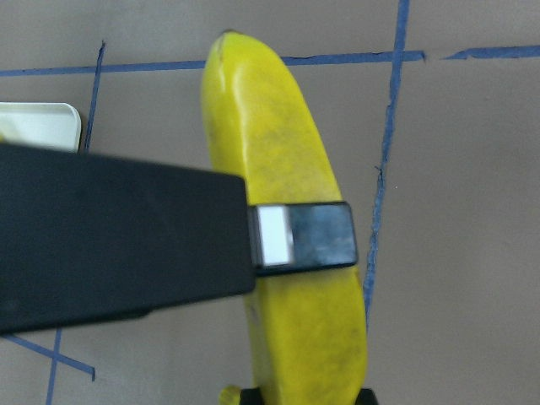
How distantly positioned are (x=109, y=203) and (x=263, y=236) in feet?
0.133

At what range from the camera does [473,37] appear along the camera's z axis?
1.150 ft

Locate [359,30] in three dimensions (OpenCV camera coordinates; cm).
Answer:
(8.9, -17.2, 39.4)

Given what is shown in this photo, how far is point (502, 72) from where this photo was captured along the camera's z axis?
339mm

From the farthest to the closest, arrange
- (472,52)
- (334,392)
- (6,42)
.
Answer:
(6,42)
(472,52)
(334,392)

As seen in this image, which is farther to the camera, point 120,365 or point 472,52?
point 120,365

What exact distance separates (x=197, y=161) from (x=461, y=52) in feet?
0.967

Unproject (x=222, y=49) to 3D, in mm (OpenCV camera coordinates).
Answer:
(-15, -48, 123)

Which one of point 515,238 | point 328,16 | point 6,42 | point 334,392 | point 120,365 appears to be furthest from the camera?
point 6,42

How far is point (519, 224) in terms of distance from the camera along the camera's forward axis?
0.325 m

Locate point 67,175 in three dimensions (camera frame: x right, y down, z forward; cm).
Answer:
(-3.7, -0.5, 7.2)

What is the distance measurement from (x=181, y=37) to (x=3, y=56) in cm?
35.8

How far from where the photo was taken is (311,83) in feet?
1.348

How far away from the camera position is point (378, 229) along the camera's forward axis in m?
0.371

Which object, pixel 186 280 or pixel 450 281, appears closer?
pixel 186 280

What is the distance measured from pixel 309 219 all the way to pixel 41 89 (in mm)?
620

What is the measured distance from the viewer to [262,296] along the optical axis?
0.111 metres

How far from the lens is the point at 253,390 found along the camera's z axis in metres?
0.130

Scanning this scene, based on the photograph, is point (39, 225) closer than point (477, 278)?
Yes

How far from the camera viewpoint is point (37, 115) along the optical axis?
58.2 centimetres

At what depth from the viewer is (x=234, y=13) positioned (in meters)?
0.457

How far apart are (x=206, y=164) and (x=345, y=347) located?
365 mm

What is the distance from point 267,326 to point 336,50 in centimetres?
35.5
